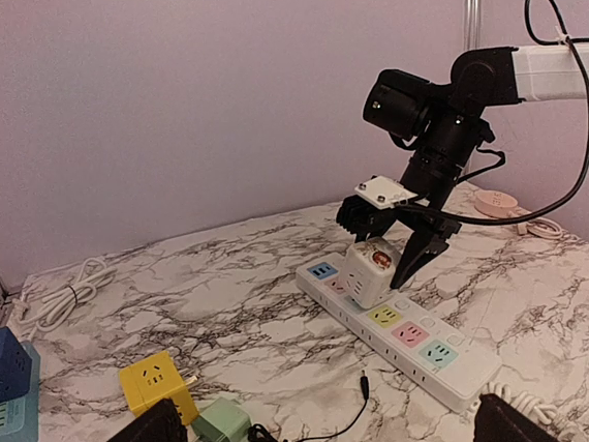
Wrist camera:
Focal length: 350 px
Looking from the camera, should the label 'the yellow cube socket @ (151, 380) is on the left of the power strip' be rejected?
Answer: no
Scanning the photo from right to left, which object comes up first: the power strip or the yellow cube socket?
Answer: the power strip
